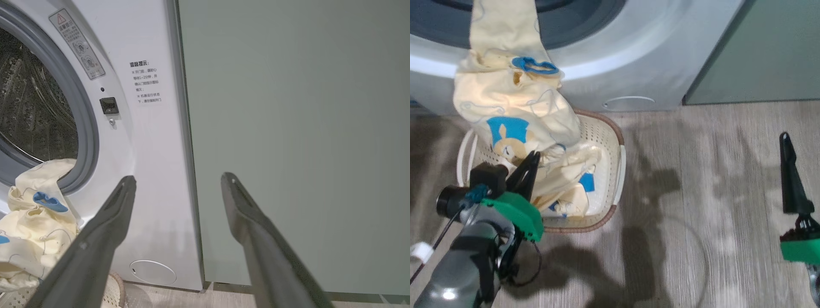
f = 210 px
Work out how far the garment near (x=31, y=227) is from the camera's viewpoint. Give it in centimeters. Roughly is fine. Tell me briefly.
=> About 34 cm from the camera.
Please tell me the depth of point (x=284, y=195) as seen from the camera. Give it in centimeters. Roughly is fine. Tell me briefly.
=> Roughly 31 cm from the viewpoint.
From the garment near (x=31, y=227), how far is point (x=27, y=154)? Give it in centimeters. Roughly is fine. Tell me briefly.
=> About 19 cm.
